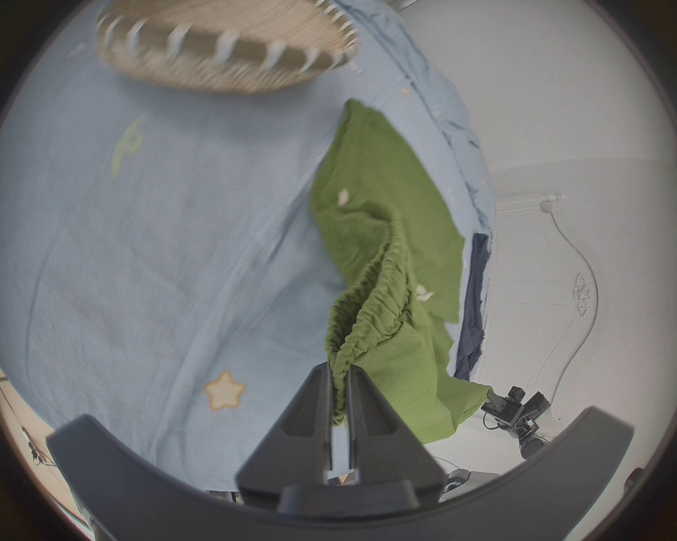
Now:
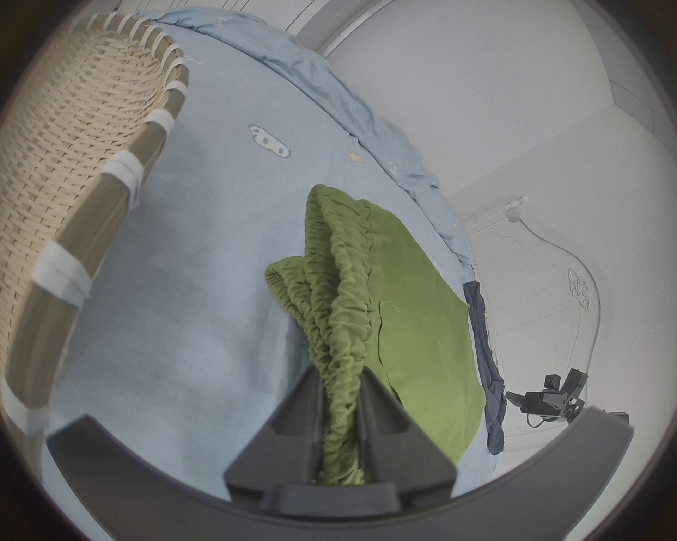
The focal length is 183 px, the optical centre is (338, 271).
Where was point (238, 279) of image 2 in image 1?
[331, 106]
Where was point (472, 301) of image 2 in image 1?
[477, 249]
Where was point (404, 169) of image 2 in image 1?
[446, 115]
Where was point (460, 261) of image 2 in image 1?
[479, 218]
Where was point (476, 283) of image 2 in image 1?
[486, 236]
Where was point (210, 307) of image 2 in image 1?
[320, 108]
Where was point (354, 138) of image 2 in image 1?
[409, 80]
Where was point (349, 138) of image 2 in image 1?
[404, 78]
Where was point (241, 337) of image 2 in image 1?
[328, 122]
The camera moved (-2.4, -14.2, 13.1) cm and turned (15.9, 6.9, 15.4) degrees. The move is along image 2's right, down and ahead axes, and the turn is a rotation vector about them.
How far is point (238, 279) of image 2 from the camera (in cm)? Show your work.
Match in image 1: (331, 106)
Lens distortion: too large to triangulate
Estimated depth ≈ 9.4 cm
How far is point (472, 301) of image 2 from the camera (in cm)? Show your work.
Match in image 1: (477, 249)
Lens distortion: too large to triangulate
Estimated depth ≈ 54.0 cm
